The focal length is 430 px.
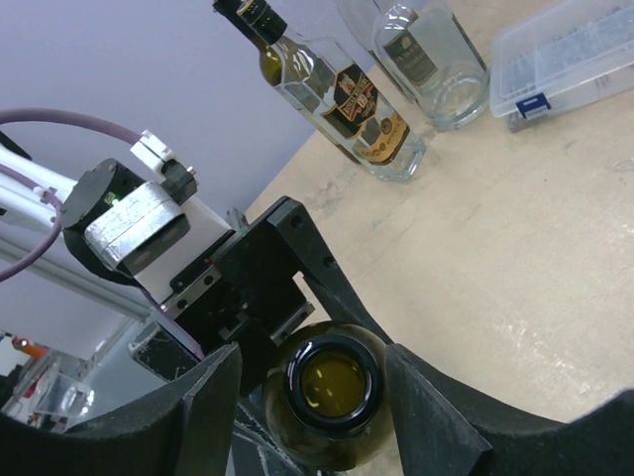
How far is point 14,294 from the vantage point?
0.934 metres

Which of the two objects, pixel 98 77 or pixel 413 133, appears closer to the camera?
pixel 413 133

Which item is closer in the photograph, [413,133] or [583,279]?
[583,279]

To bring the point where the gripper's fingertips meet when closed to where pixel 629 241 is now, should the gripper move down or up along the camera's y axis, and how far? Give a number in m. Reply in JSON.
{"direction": "up", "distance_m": 0.035}

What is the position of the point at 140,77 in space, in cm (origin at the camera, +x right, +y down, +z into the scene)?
(-29.8, -26.9, 72.5)

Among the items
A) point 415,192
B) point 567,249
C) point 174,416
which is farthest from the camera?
point 415,192

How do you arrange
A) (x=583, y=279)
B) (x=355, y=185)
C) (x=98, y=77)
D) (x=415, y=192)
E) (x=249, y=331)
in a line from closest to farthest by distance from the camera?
(x=249, y=331), (x=583, y=279), (x=415, y=192), (x=355, y=185), (x=98, y=77)

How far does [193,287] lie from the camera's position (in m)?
0.247

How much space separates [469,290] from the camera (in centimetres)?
41.2

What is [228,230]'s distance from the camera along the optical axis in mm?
260

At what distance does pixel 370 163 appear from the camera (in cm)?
55.5

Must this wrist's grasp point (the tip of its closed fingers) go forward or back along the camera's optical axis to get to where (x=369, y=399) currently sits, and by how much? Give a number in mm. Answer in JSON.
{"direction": "back", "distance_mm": 29}

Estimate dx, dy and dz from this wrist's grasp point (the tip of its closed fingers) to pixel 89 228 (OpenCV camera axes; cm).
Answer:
(-10.7, -4.2, 5.8)

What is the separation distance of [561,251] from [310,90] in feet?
0.985

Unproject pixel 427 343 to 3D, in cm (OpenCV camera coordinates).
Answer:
(10.7, 10.2, 41.4)

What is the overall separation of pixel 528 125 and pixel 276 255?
34.3 cm

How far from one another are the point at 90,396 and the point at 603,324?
3.185 feet

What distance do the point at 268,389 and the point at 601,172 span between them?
34.9cm

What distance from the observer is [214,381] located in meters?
0.098

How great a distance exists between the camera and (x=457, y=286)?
16.69 inches

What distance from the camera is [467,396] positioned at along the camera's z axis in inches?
3.46

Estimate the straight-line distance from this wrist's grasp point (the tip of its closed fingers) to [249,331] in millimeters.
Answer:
136

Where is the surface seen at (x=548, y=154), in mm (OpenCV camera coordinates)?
(232, -84, 428)

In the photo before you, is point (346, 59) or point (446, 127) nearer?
point (346, 59)

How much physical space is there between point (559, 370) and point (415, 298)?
158 millimetres

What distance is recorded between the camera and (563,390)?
31.1 cm

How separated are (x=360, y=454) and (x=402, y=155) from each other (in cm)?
41.4
